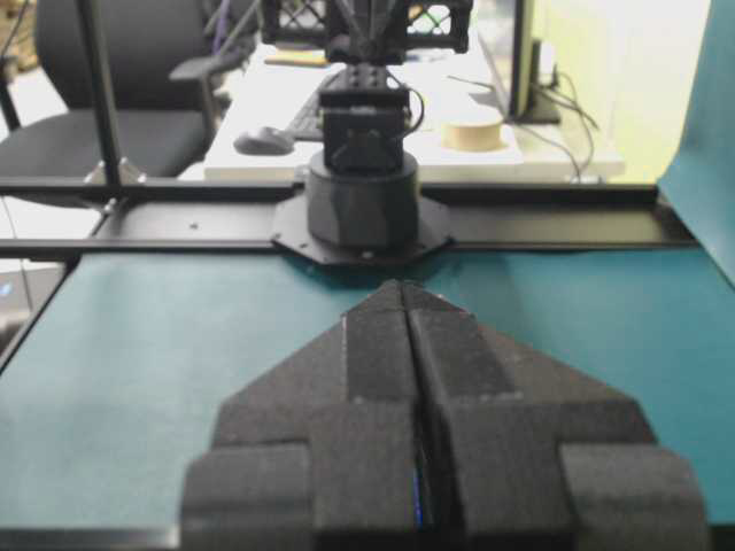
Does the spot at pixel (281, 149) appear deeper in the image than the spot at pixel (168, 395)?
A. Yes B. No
A. Yes
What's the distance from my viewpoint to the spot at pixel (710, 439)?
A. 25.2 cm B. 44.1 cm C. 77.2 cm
B. 44.1 cm
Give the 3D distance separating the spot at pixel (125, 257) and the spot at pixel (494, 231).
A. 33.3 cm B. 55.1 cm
A. 33.3 cm
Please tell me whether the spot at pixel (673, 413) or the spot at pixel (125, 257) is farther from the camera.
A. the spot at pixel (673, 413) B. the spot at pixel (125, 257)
B. the spot at pixel (125, 257)
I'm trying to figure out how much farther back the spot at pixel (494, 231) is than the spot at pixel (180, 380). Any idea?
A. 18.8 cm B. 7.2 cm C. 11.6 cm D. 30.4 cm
A. 18.8 cm
